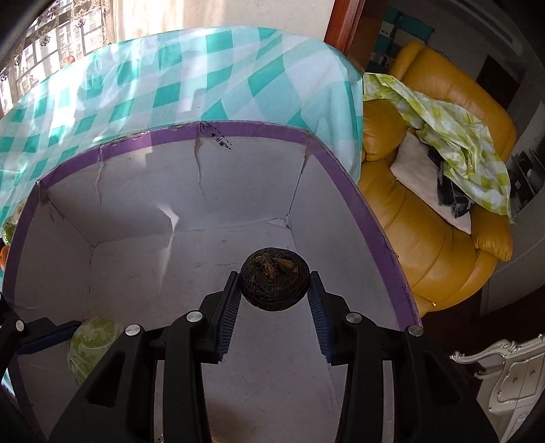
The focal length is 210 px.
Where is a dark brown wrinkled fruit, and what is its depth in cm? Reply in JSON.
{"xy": [275, 276], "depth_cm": 10.8}
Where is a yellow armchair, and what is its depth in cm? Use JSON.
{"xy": [445, 263], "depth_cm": 53.5}
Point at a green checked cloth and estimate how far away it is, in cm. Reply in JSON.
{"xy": [237, 73], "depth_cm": 27.5}
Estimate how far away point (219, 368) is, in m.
0.15
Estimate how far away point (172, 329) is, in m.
0.07
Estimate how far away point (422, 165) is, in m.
0.65
